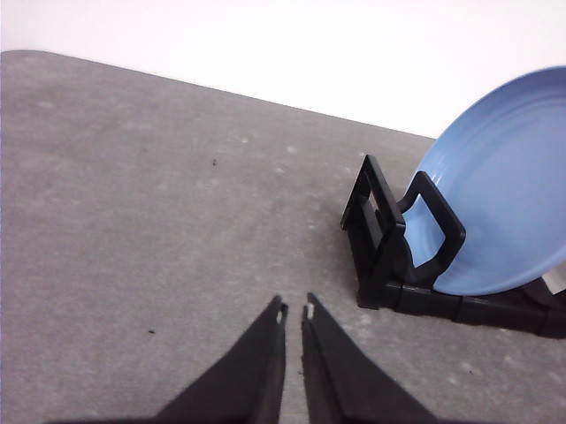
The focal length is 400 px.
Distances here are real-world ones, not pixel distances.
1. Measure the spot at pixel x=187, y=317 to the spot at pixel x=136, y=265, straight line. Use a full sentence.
The vector from the spot at pixel x=187, y=317 to the spot at pixel x=136, y=265 has a length of 6.2 cm.
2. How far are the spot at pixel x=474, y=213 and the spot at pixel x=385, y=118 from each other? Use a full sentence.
The distance separating the spot at pixel x=474, y=213 and the spot at pixel x=385, y=118 is roughly 42.4 cm.
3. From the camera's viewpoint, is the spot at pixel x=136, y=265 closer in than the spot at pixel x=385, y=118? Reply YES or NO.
YES
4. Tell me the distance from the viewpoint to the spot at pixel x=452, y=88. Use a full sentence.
The range from the camera to the spot at pixel x=452, y=88 is 71.2 cm.
